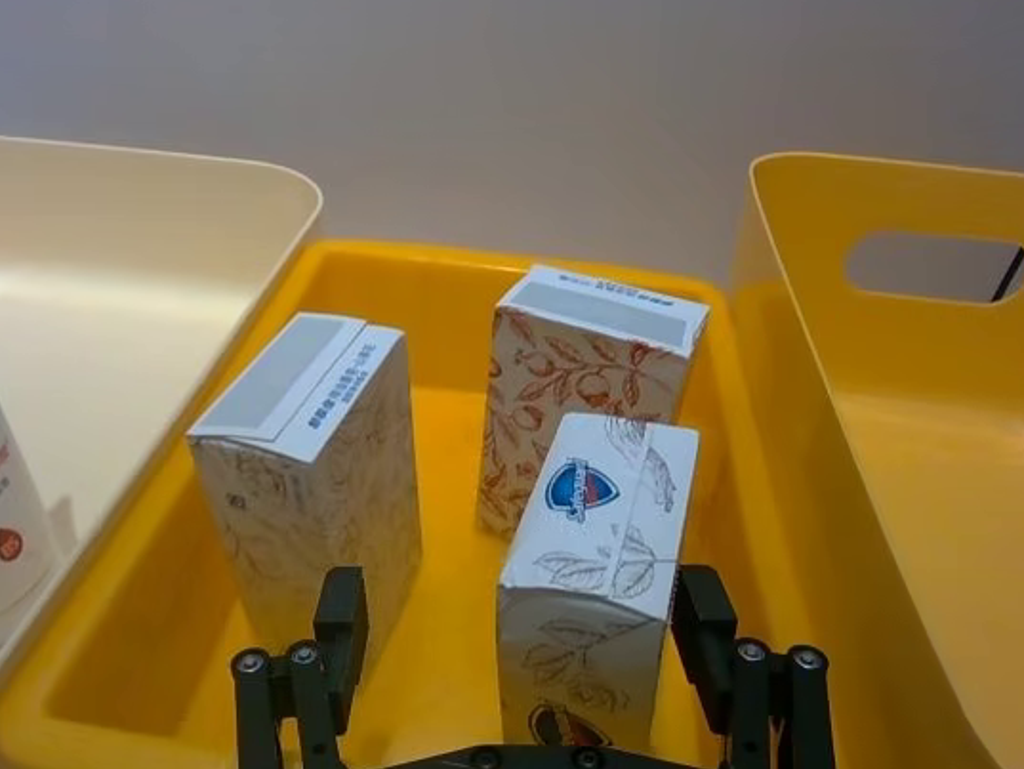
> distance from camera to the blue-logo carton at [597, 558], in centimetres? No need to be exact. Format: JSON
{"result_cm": 15}
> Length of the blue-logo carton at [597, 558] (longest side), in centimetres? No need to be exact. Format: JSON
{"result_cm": 7}
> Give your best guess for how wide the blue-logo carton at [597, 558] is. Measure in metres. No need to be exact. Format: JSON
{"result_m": 0.03}
